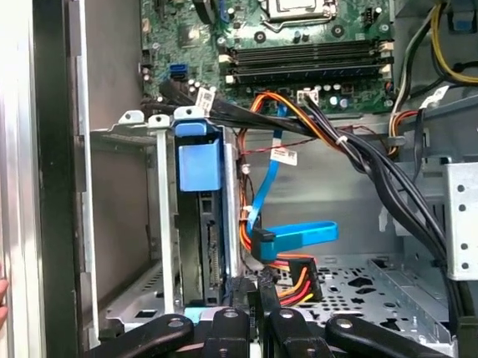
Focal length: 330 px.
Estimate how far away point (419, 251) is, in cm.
28.3
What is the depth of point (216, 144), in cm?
19.2
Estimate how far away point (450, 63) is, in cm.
31.6
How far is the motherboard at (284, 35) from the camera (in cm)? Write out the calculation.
Physical size ≈ 24.3 cm
Endpoints: (142, 35), (391, 35)
Size in the image = 391 - 142 = 249 px
Depth = focal length · physical size / size in the image = 330 · 24.3 / 249 = 32.2 cm
